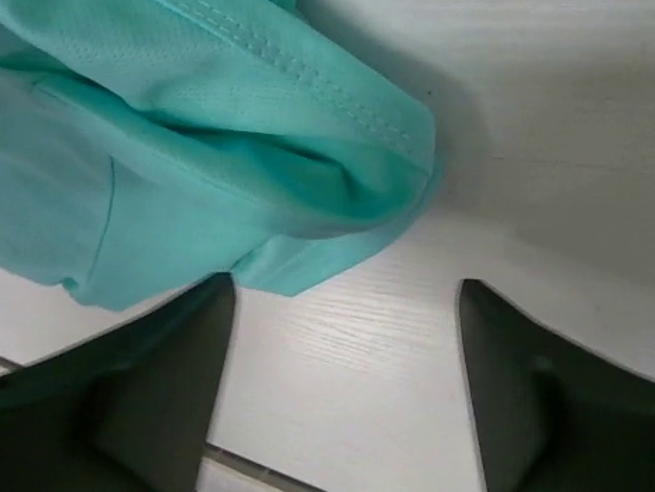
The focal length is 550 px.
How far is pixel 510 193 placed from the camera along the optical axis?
0.507ft

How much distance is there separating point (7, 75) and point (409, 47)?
125 mm

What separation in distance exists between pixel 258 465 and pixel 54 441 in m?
0.422

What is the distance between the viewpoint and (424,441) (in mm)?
279

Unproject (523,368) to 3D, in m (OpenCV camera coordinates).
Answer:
(0.032, 0.020, 0.087)

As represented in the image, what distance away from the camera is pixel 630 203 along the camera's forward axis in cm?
13.7

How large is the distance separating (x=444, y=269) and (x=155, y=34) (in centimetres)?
11.5

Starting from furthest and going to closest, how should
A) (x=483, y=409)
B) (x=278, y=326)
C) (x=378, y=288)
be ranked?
(x=278, y=326) → (x=378, y=288) → (x=483, y=409)

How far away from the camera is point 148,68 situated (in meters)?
0.145

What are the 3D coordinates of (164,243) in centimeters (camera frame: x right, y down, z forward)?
(-6.2, -0.1, 21.7)

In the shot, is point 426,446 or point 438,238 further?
point 426,446

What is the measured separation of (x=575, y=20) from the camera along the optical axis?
0.115 meters

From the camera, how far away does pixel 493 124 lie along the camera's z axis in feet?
0.468

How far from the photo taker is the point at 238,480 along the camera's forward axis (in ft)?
1.580

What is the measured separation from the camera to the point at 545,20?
0.119 meters

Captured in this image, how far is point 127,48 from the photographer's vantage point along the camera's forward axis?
141 mm

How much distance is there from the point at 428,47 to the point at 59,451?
4.64 inches

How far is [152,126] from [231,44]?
36 millimetres

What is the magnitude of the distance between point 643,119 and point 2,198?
0.243m

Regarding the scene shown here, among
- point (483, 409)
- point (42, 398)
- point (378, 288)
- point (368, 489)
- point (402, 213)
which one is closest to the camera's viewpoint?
point (42, 398)

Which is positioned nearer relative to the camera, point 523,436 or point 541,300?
point 523,436

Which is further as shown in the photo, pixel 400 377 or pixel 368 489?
pixel 368 489

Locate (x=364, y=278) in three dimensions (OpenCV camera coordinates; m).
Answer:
(0.015, 0.013, 0.216)
